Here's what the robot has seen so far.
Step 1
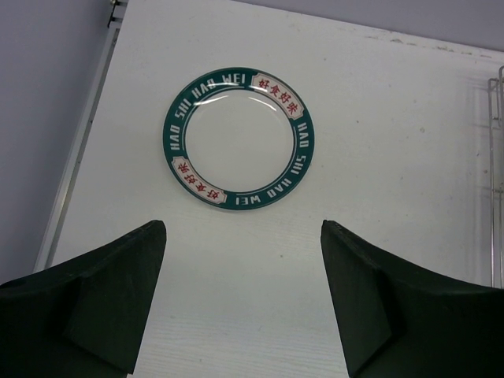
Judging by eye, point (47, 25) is 36.9 centimeters from the camera.
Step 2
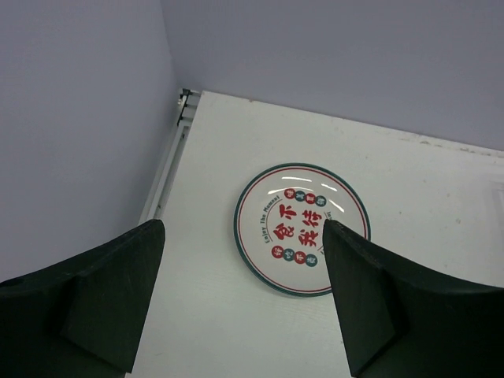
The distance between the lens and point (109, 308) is 9.5 centimeters.
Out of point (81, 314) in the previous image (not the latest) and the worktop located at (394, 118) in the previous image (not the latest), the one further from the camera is the worktop located at (394, 118) in the previous image (not the latest).
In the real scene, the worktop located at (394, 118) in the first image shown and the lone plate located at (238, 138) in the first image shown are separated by 23.0 centimeters, point to point.
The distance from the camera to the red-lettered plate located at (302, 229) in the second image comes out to 45.5 centimeters.
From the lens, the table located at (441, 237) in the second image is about 47.8 centimeters away.
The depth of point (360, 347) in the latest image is 9.9 centimeters.
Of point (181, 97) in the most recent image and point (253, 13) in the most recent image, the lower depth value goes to point (253, 13) in the most recent image.
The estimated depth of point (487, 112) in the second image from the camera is 49.0 centimeters.
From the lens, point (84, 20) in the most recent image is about 28.0 centimeters away.
